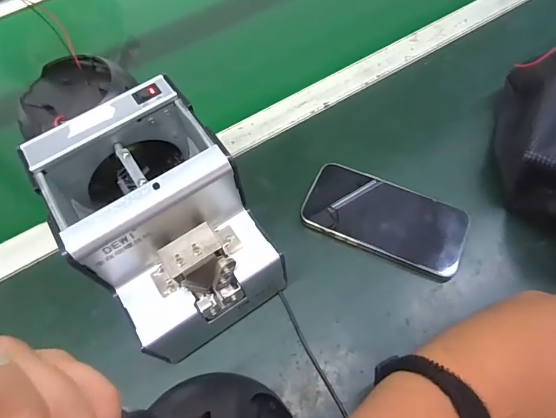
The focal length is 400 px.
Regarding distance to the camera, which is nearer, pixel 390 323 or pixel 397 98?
pixel 390 323

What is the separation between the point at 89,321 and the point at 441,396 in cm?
31.5

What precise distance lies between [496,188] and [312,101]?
232mm

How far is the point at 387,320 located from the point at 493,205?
172mm

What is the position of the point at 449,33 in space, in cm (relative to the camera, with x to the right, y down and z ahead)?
(23.3, -23.7, 53.6)

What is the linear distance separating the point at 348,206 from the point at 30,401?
1.176 feet

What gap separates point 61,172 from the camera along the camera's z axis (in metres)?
0.314

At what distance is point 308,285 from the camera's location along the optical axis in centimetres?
38.2

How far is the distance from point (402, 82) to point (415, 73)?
0.078 feet

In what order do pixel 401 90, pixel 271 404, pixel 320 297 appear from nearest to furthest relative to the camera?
pixel 271 404, pixel 320 297, pixel 401 90

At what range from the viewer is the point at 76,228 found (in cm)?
26.0

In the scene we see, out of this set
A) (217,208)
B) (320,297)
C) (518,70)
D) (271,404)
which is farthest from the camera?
(518,70)

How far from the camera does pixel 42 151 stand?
0.294 meters

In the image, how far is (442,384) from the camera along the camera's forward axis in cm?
22.9

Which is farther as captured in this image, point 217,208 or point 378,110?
point 378,110

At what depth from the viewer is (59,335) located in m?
0.384

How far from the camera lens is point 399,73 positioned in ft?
1.688

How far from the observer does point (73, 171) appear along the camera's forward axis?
0.319 metres

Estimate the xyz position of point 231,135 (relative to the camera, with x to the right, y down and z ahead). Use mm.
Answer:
(-56, -89, 476)

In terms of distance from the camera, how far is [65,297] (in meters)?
0.392

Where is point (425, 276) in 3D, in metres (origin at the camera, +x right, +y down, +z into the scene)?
(0.142, 0.065, 0.381)

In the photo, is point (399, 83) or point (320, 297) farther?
point (399, 83)

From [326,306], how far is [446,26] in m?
0.428
